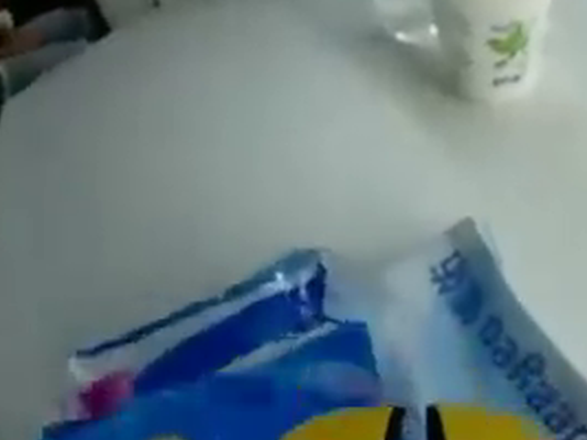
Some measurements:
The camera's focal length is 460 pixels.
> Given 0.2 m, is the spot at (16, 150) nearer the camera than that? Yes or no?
No.
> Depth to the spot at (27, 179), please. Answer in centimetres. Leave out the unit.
31.5
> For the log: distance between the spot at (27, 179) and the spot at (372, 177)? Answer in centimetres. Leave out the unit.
26.2
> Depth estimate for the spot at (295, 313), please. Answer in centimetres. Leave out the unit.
16.7
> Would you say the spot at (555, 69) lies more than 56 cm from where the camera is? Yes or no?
No.
